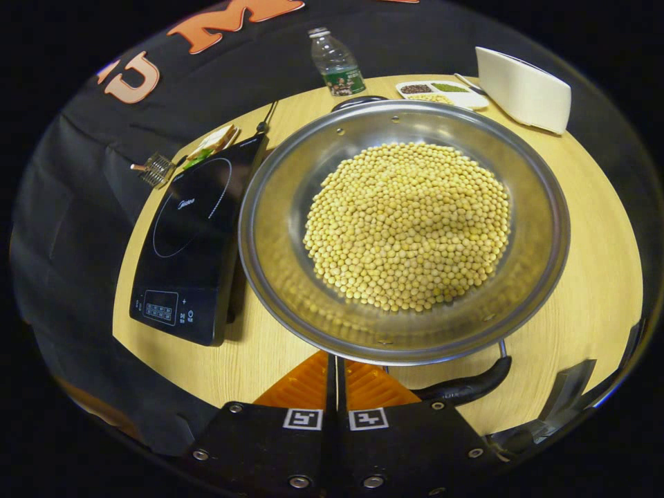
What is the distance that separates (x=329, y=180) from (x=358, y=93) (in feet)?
0.672

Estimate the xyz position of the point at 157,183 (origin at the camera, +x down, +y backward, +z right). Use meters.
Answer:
(-0.212, -0.451, -0.488)

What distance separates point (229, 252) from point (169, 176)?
49.9 cm

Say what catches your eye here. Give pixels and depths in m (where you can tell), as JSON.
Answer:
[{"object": "round wooden table", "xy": [588, 227]}, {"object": "induction cooktop", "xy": [187, 242], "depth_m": 0.241}, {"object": "water bottle", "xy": [335, 62]}, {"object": "toaster", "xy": [522, 90]}]

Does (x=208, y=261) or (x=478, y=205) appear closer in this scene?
(x=478, y=205)

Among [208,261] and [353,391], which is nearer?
[353,391]

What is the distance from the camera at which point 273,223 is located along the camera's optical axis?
0.678ft

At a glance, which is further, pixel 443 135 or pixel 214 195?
pixel 214 195

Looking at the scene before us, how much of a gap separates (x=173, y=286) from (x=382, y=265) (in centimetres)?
24.1

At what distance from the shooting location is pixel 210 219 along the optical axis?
0.242 m

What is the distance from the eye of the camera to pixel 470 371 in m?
0.135

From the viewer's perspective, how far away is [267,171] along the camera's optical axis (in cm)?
20.6

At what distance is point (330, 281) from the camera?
0.628ft

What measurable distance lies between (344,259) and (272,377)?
0.520 feet

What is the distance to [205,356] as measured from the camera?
0.224 m

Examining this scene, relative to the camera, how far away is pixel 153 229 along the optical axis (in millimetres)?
296

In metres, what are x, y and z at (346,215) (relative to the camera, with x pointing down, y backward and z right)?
(-0.037, -0.211, 0.014)

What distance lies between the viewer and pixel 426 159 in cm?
20.1
